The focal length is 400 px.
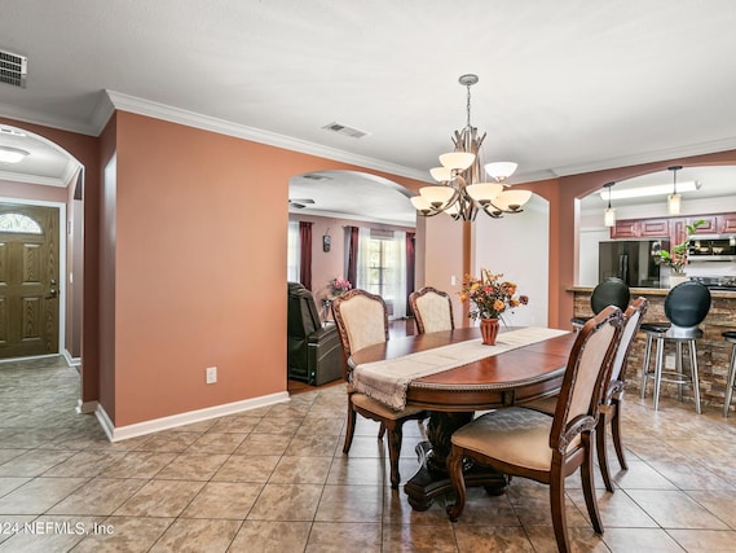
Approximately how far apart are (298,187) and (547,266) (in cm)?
361

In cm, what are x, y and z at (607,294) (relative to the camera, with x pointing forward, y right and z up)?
(378, 231, -18)

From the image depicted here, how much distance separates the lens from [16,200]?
532cm

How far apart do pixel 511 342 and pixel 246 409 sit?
91.2 inches

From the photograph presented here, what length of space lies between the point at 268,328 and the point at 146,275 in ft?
3.57

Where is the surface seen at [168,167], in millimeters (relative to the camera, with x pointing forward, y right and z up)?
(3124, -1507, 825)

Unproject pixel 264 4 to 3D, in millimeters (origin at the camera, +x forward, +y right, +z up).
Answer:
(1862, -470, 1244)

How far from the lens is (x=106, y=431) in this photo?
305cm

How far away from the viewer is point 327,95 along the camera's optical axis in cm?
280

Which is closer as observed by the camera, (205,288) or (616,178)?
(205,288)

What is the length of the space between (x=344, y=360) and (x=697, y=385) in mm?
3120

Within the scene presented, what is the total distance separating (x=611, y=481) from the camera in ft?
7.19

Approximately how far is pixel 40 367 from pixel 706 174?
336 inches

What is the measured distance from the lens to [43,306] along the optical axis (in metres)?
5.63

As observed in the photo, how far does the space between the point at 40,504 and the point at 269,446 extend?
120 cm

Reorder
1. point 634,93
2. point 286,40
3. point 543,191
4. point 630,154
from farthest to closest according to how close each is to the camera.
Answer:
1. point 543,191
2. point 630,154
3. point 634,93
4. point 286,40

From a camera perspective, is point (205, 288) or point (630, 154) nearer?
point (205, 288)

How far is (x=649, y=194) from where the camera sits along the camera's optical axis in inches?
226

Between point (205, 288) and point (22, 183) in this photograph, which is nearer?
point (205, 288)

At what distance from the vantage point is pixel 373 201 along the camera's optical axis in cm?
696

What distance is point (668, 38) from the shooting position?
1995mm

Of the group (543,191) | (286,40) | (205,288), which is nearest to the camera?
(286,40)

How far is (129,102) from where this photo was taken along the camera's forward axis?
2.91 meters
